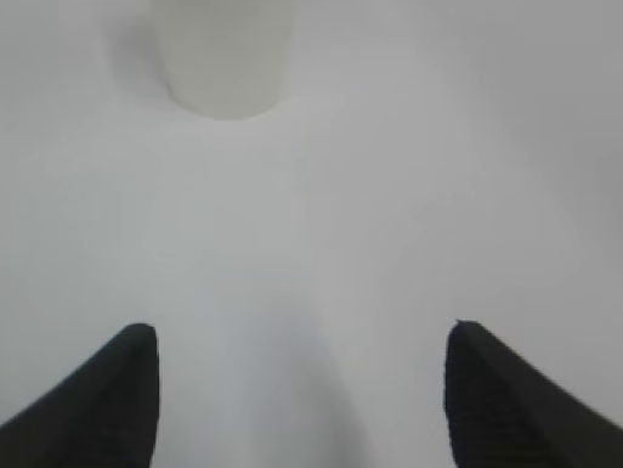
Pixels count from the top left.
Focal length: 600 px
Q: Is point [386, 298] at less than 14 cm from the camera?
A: no
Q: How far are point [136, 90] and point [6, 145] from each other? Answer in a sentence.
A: The distance is about 5.7 cm.
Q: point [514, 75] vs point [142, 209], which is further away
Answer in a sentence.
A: Point [514, 75] lies farther out.
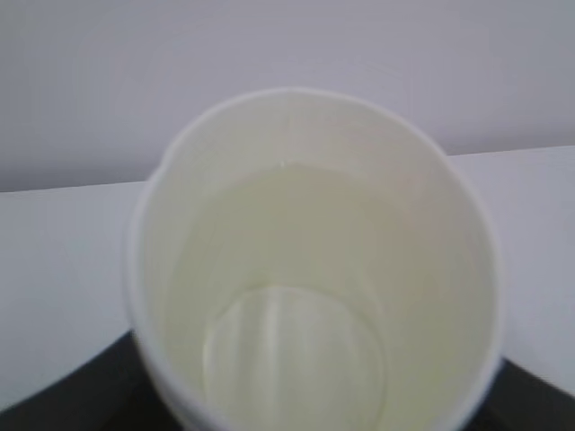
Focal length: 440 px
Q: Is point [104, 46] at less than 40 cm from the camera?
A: yes
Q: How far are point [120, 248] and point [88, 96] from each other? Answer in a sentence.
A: The distance is about 12.7 cm.
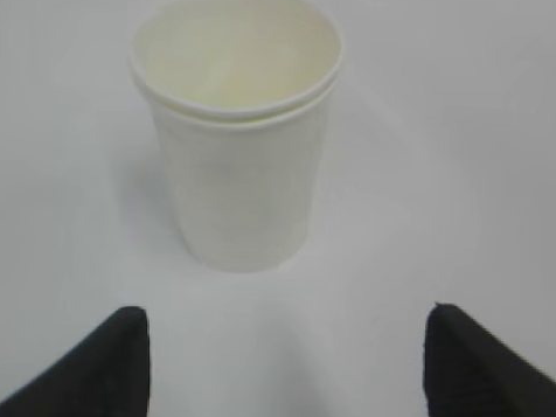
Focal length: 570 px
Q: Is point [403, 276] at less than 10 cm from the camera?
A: no
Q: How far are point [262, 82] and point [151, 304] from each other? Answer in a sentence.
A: The distance is about 9.6 cm.
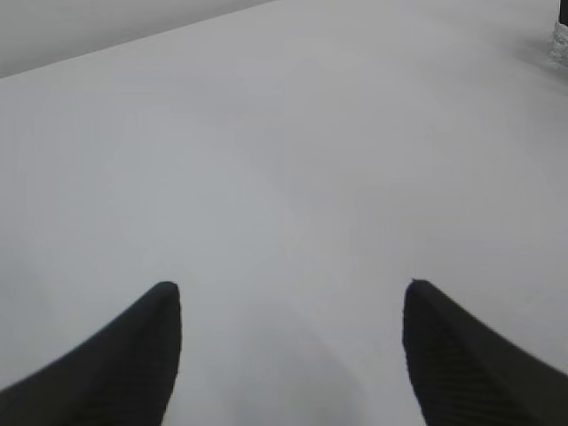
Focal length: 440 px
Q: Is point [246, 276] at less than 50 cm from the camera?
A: yes
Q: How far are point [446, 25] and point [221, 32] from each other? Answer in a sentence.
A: The distance is about 20.4 cm.
